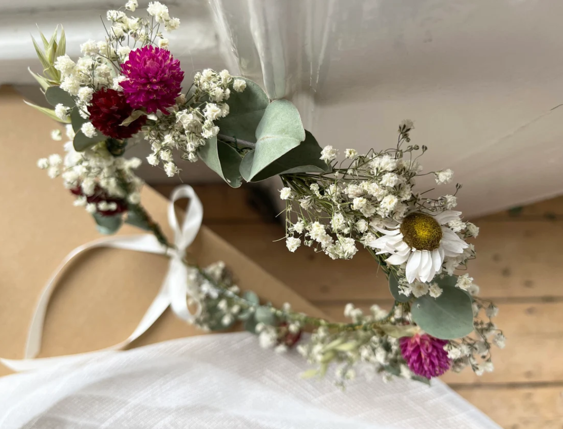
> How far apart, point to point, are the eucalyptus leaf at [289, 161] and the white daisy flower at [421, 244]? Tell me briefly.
roughly 7.5 centimeters
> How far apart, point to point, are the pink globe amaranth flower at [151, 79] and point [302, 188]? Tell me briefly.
roughly 9.2 centimeters
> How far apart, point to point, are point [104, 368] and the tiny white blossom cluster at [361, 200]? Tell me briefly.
roughly 23.8 centimeters
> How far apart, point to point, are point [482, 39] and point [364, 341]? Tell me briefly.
roughly 22.3 centimeters
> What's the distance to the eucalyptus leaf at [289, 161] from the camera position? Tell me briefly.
28.8 centimeters, roughly.
